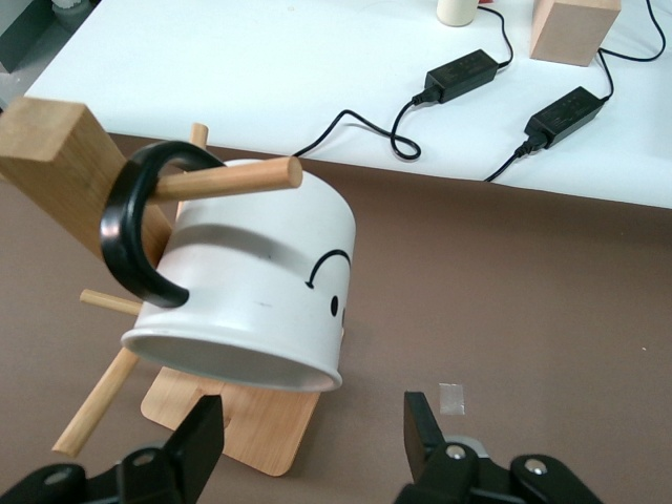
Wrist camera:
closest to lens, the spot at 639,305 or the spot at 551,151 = the spot at 639,305
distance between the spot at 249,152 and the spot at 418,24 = 15.6 inches
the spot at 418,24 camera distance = 27.9 inches
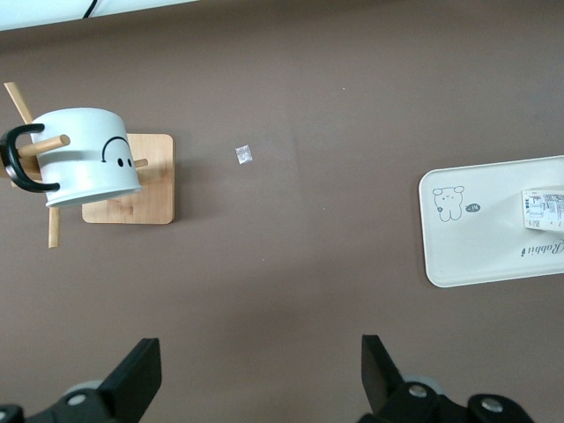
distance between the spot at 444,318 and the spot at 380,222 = 8.7 inches
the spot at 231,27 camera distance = 23.9 inches
